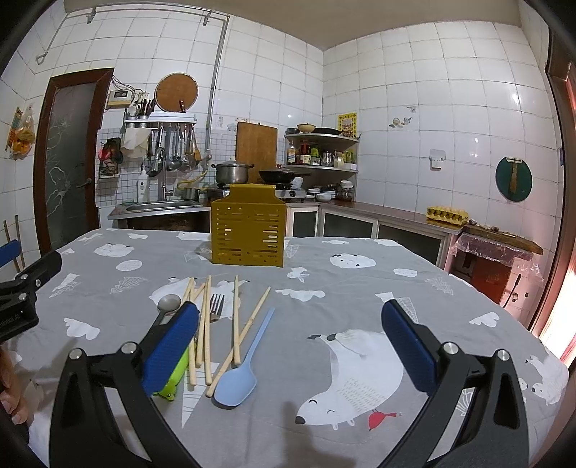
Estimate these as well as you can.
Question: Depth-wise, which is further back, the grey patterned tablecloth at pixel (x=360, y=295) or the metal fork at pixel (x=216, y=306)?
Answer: Between the metal fork at pixel (x=216, y=306) and the grey patterned tablecloth at pixel (x=360, y=295), the one that lies farther from the camera is the grey patterned tablecloth.

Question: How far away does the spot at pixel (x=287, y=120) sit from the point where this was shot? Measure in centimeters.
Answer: The distance between the lens and the spot at pixel (x=287, y=120) is 211.0 cm.

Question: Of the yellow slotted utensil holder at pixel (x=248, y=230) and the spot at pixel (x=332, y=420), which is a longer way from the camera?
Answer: In this photo, of the yellow slotted utensil holder at pixel (x=248, y=230) and the spot at pixel (x=332, y=420), the more distant one is the yellow slotted utensil holder at pixel (x=248, y=230).

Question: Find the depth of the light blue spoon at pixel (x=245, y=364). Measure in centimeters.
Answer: The estimated depth of the light blue spoon at pixel (x=245, y=364) from the camera is 19.6 cm.

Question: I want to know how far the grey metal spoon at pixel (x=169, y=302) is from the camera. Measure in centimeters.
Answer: Seen from the camera, the grey metal spoon at pixel (x=169, y=302) lies at a depth of 27.3 cm.

